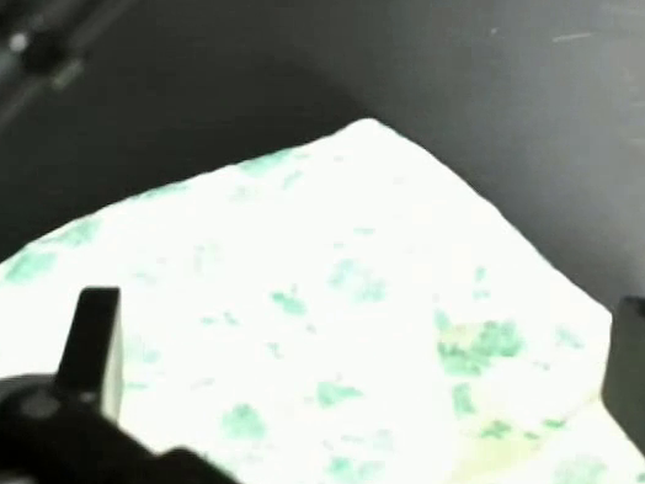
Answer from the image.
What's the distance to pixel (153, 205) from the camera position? Looks like 9.3 inches.
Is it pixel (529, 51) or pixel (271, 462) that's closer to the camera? pixel (529, 51)
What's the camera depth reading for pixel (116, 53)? Close to 8.8 inches.
